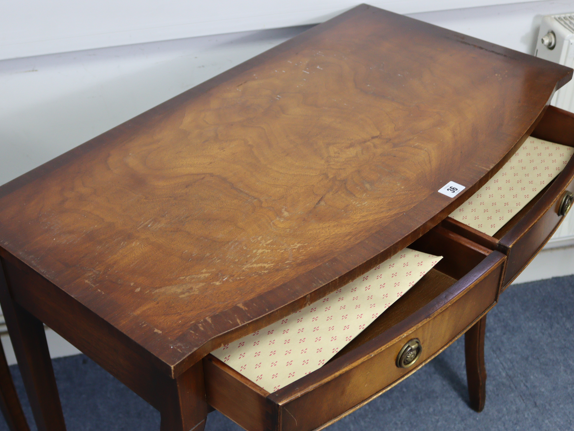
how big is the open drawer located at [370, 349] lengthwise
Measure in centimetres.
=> 38.4 cm.
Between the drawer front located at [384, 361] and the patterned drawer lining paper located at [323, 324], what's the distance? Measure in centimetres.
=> 10.8 cm.
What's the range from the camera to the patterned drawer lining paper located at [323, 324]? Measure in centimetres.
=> 134.5 cm.
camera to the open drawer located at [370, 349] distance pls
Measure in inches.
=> 48.9 in.
